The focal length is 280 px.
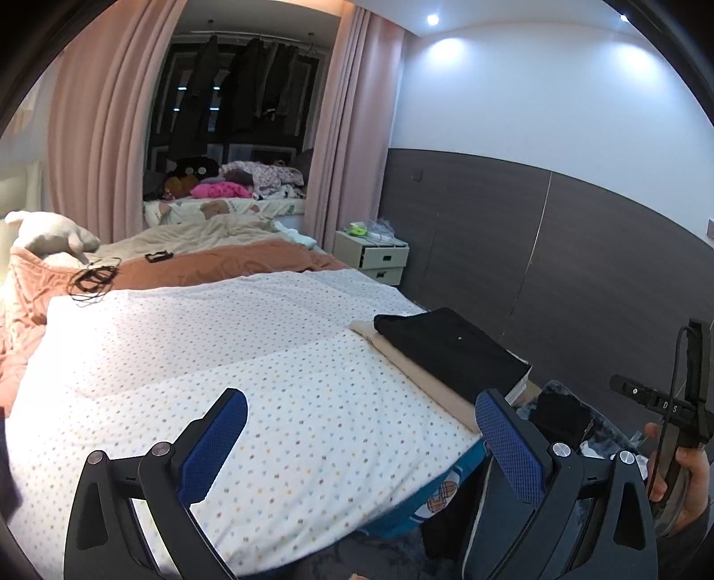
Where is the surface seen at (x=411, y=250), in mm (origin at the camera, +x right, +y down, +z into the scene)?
(404, -442, 2052)

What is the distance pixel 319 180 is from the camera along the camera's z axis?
1.766 meters

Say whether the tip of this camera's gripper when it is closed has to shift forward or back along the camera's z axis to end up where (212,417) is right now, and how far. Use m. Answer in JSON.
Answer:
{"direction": "back", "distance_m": 0.048}

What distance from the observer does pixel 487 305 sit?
158.3 cm

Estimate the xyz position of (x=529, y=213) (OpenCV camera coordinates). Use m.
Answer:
(0.957, -0.533, 1.247)

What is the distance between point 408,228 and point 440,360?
1.649 metres

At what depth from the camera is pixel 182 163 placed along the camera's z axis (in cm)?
172.4

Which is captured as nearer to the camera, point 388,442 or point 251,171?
point 388,442

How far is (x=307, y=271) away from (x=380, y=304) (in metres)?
0.358

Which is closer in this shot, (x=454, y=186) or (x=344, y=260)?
(x=454, y=186)

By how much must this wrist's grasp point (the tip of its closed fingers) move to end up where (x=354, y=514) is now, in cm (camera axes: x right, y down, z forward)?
(-0.5, 27.2, 19.3)

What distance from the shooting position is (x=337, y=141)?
169.3cm

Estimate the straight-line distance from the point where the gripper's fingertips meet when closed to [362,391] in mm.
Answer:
453

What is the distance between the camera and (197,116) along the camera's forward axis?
1.371 m

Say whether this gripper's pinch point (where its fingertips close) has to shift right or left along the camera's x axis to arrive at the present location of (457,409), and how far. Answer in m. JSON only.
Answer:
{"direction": "right", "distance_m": 0.209}

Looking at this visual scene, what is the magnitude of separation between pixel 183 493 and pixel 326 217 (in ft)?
6.756

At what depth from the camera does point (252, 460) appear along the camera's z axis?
370 millimetres

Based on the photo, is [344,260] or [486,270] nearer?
[486,270]

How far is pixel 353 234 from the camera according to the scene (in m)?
1.950

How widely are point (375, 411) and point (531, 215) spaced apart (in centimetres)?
138.4

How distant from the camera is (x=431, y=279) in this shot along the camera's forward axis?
1.941 meters

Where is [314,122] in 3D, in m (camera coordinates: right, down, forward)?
(-0.464, -1.948, 2.354)

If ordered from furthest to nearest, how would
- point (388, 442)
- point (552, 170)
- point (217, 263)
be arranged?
point (552, 170), point (217, 263), point (388, 442)

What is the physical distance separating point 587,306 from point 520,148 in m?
0.971

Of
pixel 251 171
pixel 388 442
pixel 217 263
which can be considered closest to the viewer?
pixel 388 442

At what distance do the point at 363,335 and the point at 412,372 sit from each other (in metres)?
0.180

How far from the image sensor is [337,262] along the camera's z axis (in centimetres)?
132.6
